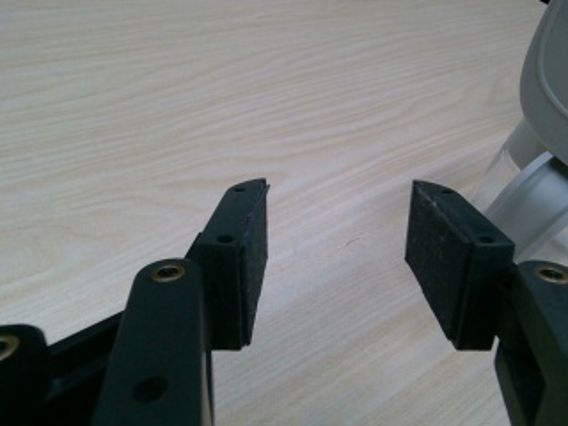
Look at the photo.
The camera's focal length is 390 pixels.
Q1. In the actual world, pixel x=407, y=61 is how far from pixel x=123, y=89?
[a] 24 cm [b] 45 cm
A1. a

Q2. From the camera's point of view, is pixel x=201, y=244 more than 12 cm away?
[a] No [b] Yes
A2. a

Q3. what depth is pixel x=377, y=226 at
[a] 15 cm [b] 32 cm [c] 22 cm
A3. c

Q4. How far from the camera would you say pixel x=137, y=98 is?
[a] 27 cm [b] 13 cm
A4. a

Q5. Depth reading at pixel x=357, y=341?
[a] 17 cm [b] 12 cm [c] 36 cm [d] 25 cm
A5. a

